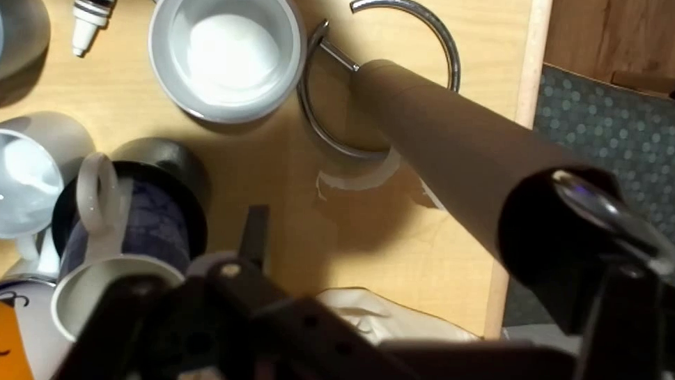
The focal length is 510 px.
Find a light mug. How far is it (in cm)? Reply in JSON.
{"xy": [226, 33], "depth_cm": 38.9}
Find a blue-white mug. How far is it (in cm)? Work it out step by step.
Location: (127, 240)
Edge pixels: (67, 242), (186, 267)
Apparent size = sqrt((186 - 67)^2 + (267 - 242)^2) = 122 px
Real size ≈ 7.3 cm
Distance = focal length * real size / apparent size = 510 * 7.3 / 122 = 30.5 cm
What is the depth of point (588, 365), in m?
0.080
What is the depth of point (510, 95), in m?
0.440
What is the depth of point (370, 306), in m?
0.460
